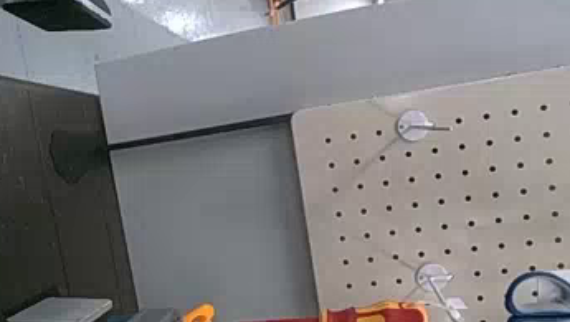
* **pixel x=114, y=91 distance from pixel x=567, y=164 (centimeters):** 54.7
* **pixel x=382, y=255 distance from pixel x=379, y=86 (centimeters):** 19.9
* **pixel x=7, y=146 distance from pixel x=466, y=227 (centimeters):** 48.9
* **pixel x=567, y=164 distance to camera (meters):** 0.377
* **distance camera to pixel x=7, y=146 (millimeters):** 356
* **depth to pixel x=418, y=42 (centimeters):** 41.7
